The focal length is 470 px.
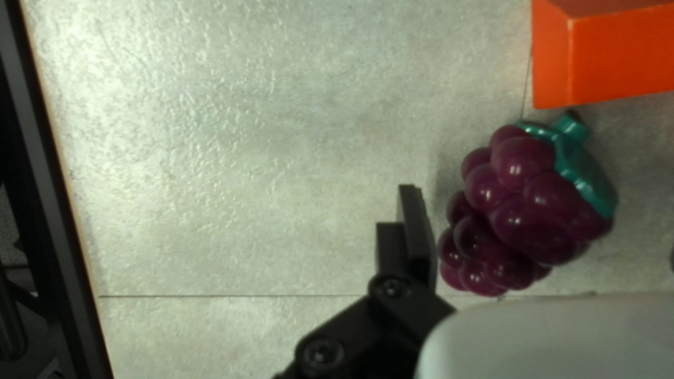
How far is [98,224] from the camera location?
7.44 inches

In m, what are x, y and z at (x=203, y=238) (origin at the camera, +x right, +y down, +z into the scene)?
(-0.053, 0.020, 0.190)

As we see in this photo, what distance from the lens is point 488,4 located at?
0.153 m

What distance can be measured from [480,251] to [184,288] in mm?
123

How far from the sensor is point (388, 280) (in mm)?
108

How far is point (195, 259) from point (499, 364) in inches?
5.82

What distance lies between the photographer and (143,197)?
0.603ft

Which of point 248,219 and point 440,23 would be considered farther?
point 248,219

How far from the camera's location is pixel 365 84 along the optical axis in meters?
0.164

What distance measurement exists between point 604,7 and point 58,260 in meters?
0.215

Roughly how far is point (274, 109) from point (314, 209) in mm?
41

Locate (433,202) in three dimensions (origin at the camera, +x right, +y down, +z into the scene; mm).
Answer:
(38, 5, 181)

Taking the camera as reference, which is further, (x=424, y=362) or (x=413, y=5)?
(x=413, y=5)

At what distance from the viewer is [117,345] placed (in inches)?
8.32

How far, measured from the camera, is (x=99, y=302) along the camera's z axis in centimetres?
20.3

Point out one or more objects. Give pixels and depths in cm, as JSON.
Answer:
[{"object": "orange block", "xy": [620, 39], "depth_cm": 12.7}, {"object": "grey table", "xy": [243, 127], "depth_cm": 17.2}, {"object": "toy grapes", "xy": [524, 216], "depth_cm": 13.5}]

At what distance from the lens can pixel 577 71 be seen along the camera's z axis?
13.0cm

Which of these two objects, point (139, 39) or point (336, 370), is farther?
point (139, 39)
